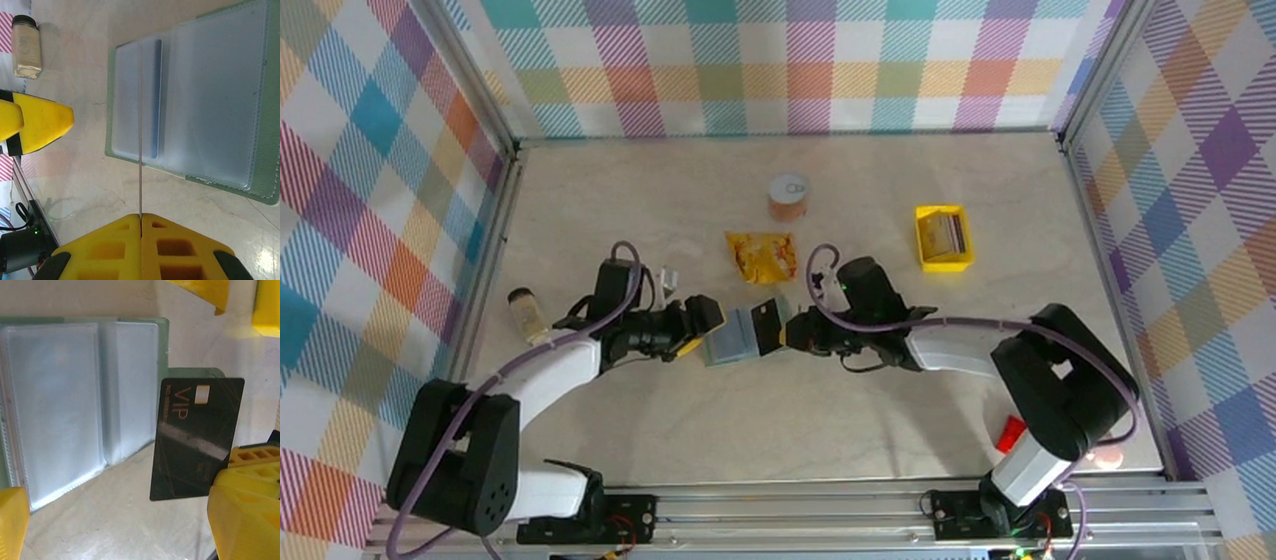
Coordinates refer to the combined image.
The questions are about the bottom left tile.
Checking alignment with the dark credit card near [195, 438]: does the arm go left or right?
Right.

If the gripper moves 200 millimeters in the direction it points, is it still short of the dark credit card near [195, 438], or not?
No.

